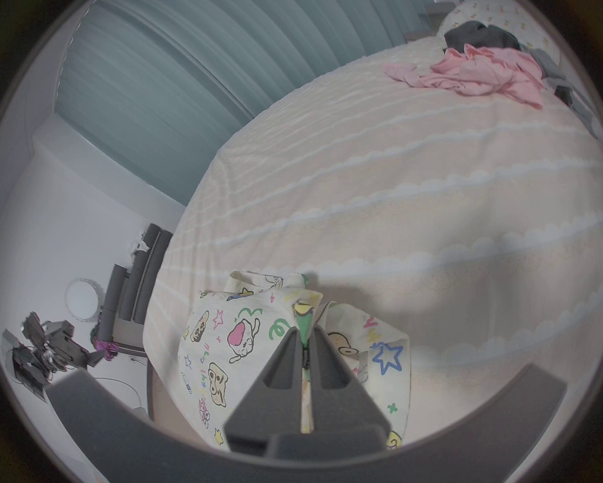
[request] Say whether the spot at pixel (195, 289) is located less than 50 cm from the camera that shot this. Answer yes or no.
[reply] Yes
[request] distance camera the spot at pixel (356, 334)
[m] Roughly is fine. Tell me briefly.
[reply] The spot at pixel (356, 334) appears at a camera distance of 0.11 m.
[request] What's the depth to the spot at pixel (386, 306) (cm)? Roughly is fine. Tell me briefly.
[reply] The distance between the lens and the spot at pixel (386, 306) is 12 cm.
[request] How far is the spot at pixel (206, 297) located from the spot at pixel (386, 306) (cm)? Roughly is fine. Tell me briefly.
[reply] Going straight from the spot at pixel (206, 297) to the spot at pixel (386, 306) covers 21 cm.
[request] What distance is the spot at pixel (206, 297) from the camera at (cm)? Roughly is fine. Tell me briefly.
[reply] The range from the camera to the spot at pixel (206, 297) is 19 cm.
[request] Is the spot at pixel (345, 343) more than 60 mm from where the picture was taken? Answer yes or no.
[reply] Yes
